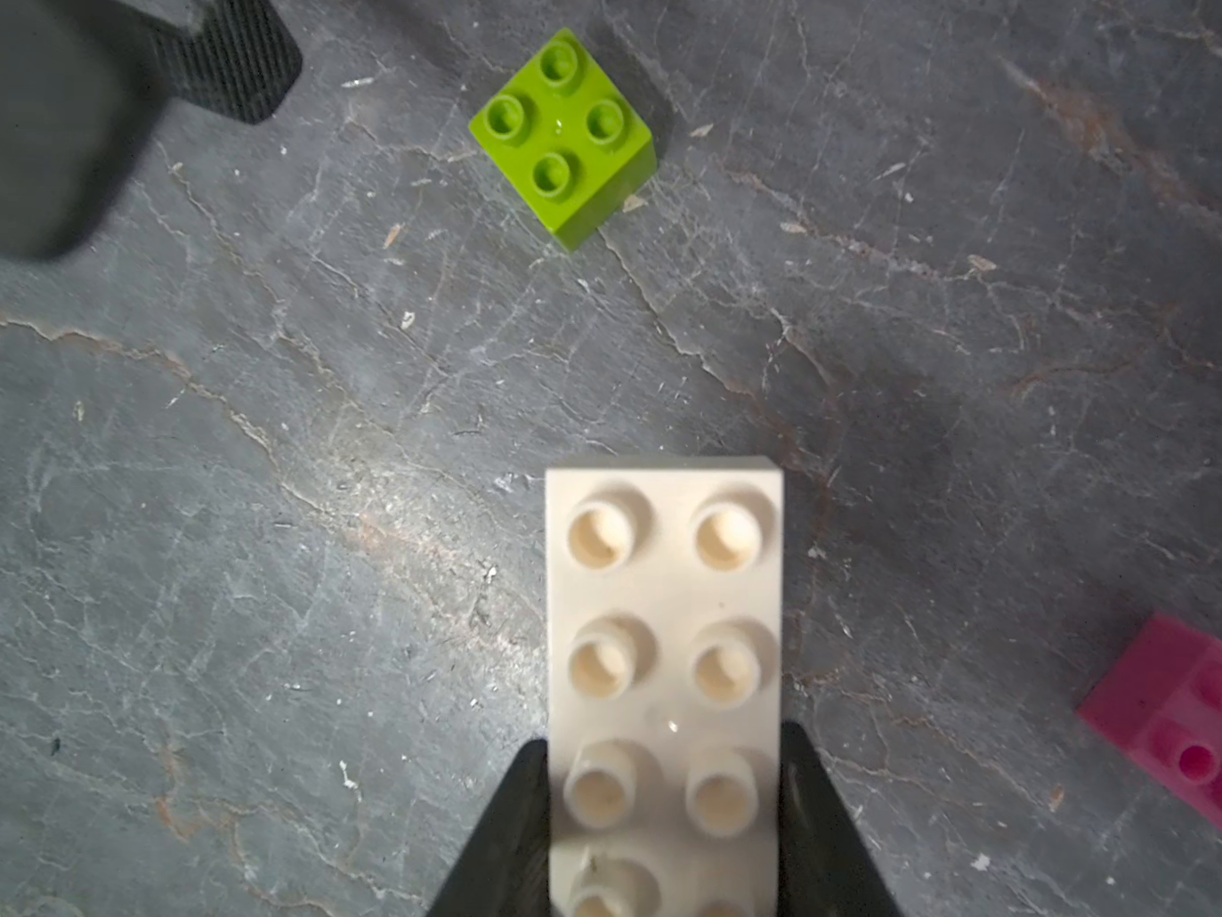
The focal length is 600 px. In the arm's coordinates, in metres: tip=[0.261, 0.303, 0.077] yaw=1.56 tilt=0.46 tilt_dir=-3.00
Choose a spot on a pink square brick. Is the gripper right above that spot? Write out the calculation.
Pink square brick: pixel (1188, 707)
Where the gripper would land: (653, 788)
Offset right in the image ≈ 0.117 m
Offset up in the image ≈ -0.003 m
Image right, in the arm's axes = (cos(yaw), sin(yaw)) = (cos(1.56), sin(1.56)) = (0.011, 1.000)
Image up, in the arm's axes = (-sin(yaw), cos(yaw)) = (-1.000, 0.011)
Move = offset right × image right + offset up × image up = 0.117 × (0.011, 1.000) + (-0.003) × (-1.000, 0.011) = (0.004, 0.117) m
Target = tip + move = (0.261, 0.303) + (0.004, 0.117) = (0.265, 0.420) m
Distance to move = √(0.004² + 0.117²) = 0.117 m
Lined up (within 0.02 m)? 0.117 ≥ 0.02, so no
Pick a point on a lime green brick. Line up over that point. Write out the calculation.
Lime green brick: pixel (559, 128)
Where the gripper would land: (653, 788)
Offset right in the image ≈ -0.025 m
Offset up in the image ≈ 0.119 m
Image right, in the arm's axes = (cos(yaw), sin(yaw)) = (cos(1.56), sin(1.56)) = (0.011, 1.000)
Image up, in the arm's axes = (-sin(yaw), cos(yaw)) = (-1.000, 0.011)
Move = offset right × image right + offset up × image up = -0.025 × (0.011, 1.000) + 0.119 × (-1.000, 0.011) = (-0.119, -0.024) m
Target = tip + move = (0.261, 0.303) + (-0.119, -0.024) = (0.142, 0.279) m
Distance to move = √((-0.119)² + (-0.024)²) = 0.121 m
Lined up to begin with (within 0.02 m)? 0.121 ≥ 0.02, so no
